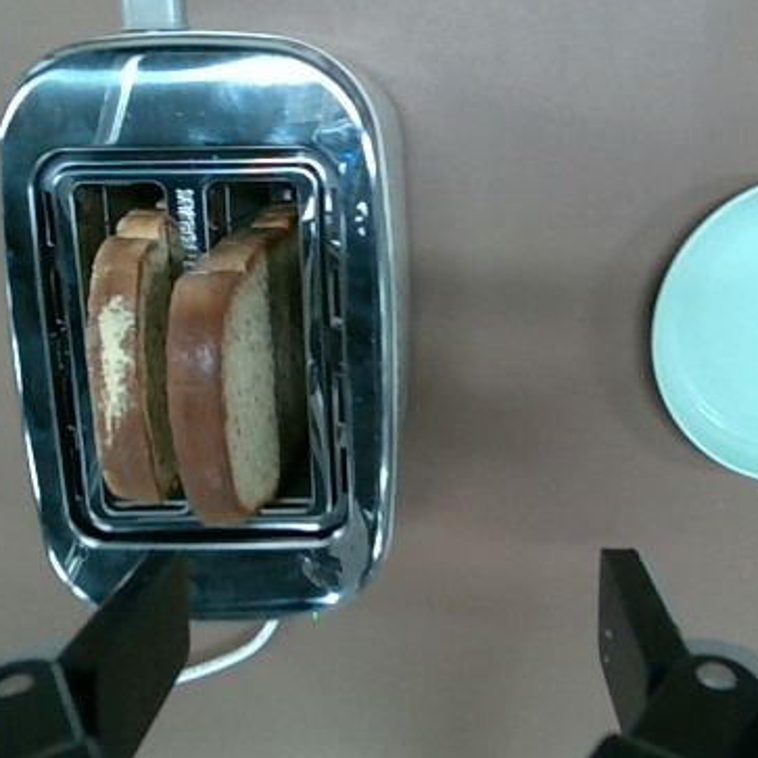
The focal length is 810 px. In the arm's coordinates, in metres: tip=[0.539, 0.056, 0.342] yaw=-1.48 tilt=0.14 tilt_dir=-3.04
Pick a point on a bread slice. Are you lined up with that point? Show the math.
Bread slice: pixel (234, 379)
Going straight down, the gripper lands at: (426, 247)
Gap right in the picture ≈ -0.065 m
Gap up in the picture ≈ -0.004 m
Picture right, in the arm's axes = (cos(yaw), sin(yaw)) = (cos(-1.48), sin(-1.48)) = (0.091, -0.996)
Picture up, in the arm's axes = (-sin(yaw), cos(yaw)) = (0.996, 0.091)
Move = gap right × picture right + gap up × picture up = -0.065 × (0.091, -0.996) + (-0.004) × (0.996, 0.091) = (-0.010, 0.064) m
New position = tip + move = (0.539, 0.056) + (-0.010, 0.064) = (0.529, 0.120) m
Distance to move = √((-0.010)² + 0.064²) = 0.065 m
Lined up (within 0.02 m)? 0.065 ≥ 0.02, so no
